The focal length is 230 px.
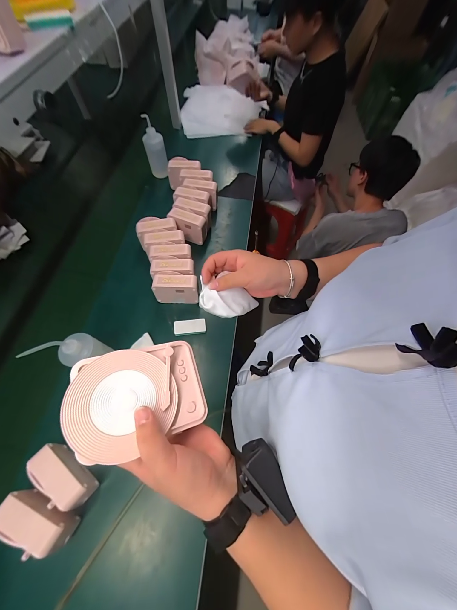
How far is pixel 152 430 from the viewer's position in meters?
0.212

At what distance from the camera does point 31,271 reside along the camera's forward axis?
81.6 cm

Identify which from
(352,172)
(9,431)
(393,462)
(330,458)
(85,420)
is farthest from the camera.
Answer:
(352,172)

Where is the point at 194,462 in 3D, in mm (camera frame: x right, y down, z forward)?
(-33, 152, 221)

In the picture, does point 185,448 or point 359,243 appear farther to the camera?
point 359,243

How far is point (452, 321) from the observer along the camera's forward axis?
17.8 cm

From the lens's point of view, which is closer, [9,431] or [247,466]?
[247,466]

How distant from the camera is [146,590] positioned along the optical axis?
1.555ft

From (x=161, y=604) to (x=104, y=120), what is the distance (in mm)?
1745

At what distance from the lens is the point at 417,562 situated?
0.420ft

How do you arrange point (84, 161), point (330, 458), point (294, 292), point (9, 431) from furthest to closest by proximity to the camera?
point (84, 161), point (9, 431), point (294, 292), point (330, 458)

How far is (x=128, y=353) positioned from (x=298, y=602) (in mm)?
275

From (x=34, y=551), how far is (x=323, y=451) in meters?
0.544

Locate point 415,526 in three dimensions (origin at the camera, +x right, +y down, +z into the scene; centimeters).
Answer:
(11.0, 13.1, 13.5)

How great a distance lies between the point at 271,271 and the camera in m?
0.350

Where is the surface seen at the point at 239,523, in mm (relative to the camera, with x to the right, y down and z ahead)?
(11, 206, 215)

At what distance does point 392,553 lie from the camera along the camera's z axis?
0.446 feet

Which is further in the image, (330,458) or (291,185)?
(291,185)

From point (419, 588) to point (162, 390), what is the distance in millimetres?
219

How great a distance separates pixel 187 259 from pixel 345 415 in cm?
57.6

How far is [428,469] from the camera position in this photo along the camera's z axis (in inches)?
5.62

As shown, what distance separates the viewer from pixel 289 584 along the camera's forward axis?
20.7cm

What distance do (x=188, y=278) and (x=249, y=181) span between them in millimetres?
578
